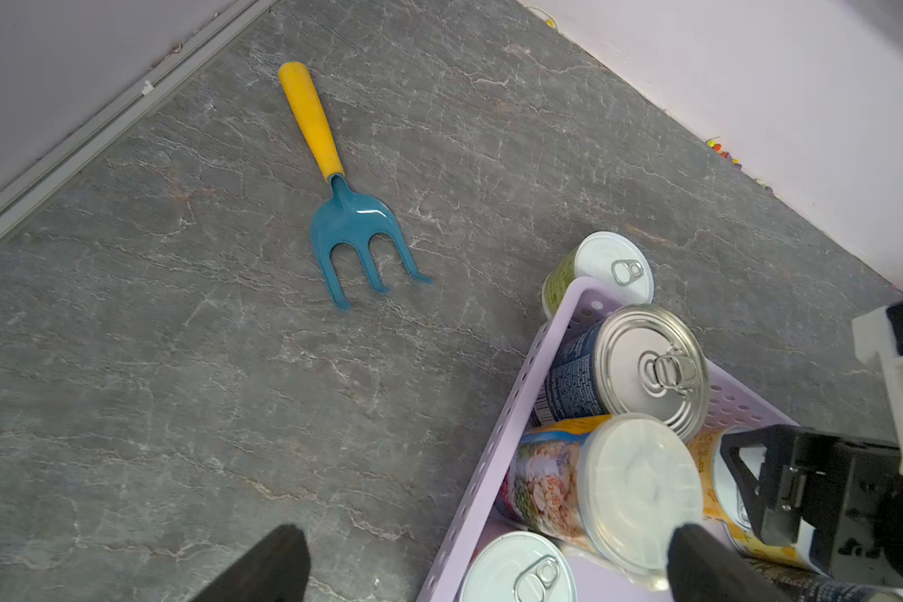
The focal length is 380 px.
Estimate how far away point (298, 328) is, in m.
0.29
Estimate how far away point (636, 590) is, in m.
0.31
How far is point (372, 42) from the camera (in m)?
0.38
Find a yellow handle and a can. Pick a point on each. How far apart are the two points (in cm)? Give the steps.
Yellow handle: at (293, 73), depth ≈ 32.1 cm
Can: at (632, 365), depth ≈ 23.2 cm
Difference in the image plane ≈ 33.5 cm
Depth difference = 32.1 - 23.2 = 8.9 cm
Distance = sqrt(difference in the image plane^2 + depth difference^2) = sqrt(33.5^2 + 8.9^2) = 34.7 cm
